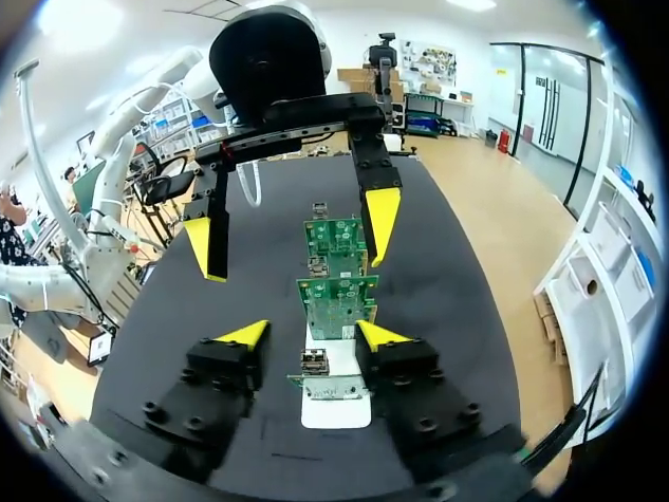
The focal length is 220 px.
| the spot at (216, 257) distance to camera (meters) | 0.119 |
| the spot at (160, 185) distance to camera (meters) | 1.334 |
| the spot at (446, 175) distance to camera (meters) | 2.119 |
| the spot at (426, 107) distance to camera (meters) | 3.048 |
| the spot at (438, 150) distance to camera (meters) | 2.669 |
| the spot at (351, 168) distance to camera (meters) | 0.645 |
